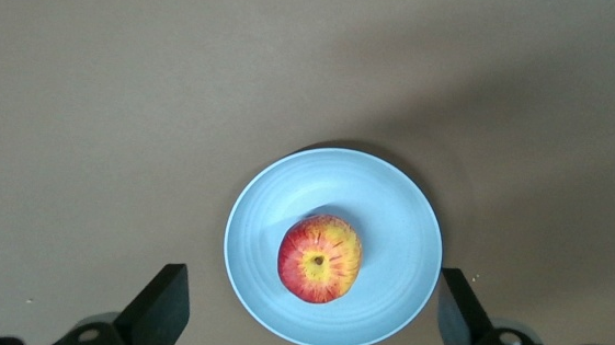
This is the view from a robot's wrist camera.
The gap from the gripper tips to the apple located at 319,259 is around 7.6 inches.
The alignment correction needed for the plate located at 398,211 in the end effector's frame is 2.5 inches to the right and 1.2 inches down.
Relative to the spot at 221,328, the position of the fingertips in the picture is higher.
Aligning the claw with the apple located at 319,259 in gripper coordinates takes 0.3 inches to the left and 2.3 inches down.
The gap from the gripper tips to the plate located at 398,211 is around 9.4 inches.
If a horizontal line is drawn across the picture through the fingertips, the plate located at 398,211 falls above it.
